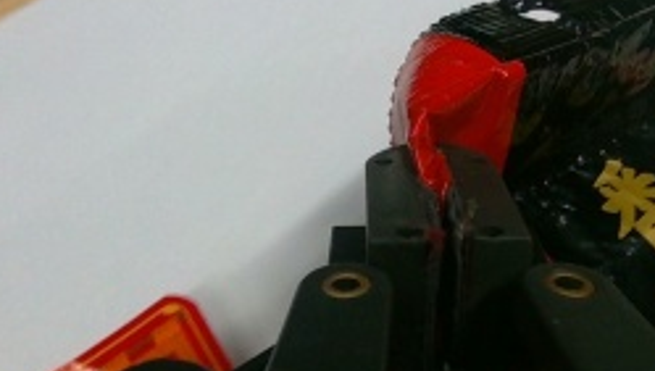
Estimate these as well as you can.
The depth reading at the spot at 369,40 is 27.0 centimeters.
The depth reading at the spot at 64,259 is 23.2 centimeters.
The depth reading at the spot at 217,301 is 21.3 centimeters.
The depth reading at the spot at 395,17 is 27.5 centimeters.
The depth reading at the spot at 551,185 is 11.2 centimeters.
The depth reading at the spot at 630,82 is 11.9 centimeters.
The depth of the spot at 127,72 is 28.3 centimeters.
